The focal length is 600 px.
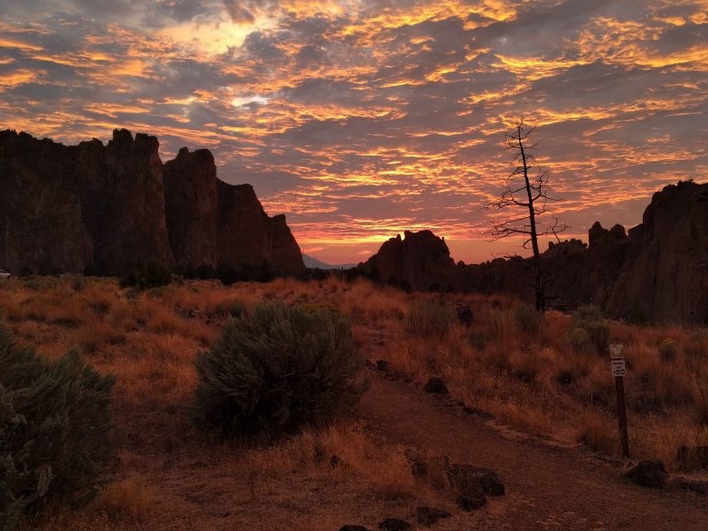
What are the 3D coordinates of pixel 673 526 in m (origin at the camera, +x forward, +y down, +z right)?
(4.89, 2.23, 2.72)

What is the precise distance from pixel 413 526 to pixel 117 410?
17.8 feet

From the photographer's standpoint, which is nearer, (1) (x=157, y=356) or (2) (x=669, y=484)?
(2) (x=669, y=484)

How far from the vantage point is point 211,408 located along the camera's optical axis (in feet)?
26.8

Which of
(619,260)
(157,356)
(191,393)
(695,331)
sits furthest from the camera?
(619,260)

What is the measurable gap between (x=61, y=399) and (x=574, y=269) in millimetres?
73468

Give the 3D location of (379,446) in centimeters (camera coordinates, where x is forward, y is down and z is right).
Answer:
(759, 231, 33)

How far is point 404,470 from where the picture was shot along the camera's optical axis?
5872mm

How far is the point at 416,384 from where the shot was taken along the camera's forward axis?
11802mm

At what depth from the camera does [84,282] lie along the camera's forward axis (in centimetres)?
2668

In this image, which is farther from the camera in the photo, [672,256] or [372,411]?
[672,256]

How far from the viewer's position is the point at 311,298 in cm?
2453

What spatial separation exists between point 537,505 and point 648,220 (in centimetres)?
6323

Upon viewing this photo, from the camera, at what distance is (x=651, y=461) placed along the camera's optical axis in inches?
250

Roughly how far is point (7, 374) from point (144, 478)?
1889mm

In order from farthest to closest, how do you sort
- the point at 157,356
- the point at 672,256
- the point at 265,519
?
the point at 672,256 → the point at 157,356 → the point at 265,519

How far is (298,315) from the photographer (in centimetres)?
958

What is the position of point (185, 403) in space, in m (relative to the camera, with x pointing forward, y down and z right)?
(9.13, 2.07, -2.50)

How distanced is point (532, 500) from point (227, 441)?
3959 millimetres

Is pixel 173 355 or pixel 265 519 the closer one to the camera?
pixel 265 519

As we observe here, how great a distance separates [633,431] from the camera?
328 inches

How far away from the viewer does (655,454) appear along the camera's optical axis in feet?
23.3

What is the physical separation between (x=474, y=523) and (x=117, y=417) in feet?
18.0
